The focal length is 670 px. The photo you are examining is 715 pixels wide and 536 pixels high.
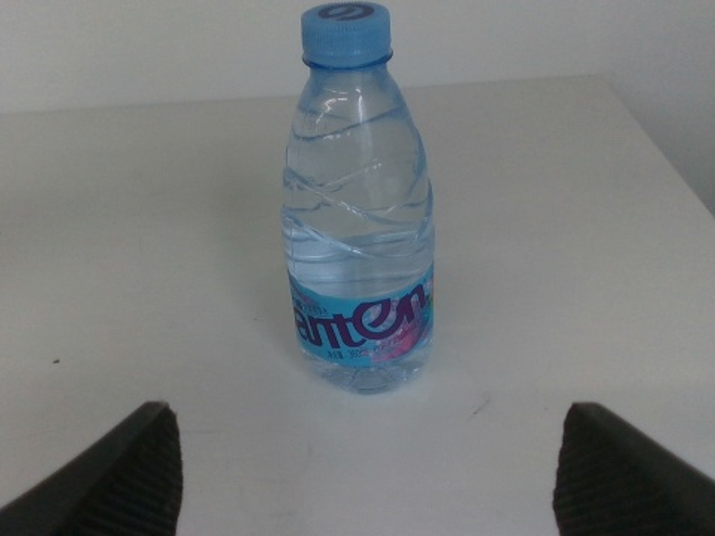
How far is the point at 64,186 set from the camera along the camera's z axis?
504 millimetres

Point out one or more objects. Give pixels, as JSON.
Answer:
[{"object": "water bottle", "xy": [361, 222]}]

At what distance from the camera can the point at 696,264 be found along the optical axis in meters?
0.393

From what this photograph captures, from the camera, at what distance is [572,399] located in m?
0.315

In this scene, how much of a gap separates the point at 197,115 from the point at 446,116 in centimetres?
22.1

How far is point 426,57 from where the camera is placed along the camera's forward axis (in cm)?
60.8

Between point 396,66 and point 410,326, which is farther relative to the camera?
point 396,66

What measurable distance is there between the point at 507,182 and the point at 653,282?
133mm

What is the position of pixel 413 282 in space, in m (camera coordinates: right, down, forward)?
(0.023, 0.006, 0.283)

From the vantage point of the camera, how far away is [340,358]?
300 mm

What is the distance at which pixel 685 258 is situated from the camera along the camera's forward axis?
0.398 meters

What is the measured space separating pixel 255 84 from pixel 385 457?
16.74 inches

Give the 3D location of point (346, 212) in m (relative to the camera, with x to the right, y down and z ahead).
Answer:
(-0.004, -0.022, 0.261)

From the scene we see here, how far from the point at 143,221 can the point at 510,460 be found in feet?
0.968

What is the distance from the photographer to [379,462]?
0.957ft

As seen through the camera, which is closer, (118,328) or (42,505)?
(42,505)

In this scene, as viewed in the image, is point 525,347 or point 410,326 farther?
point 525,347

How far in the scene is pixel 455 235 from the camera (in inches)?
16.80
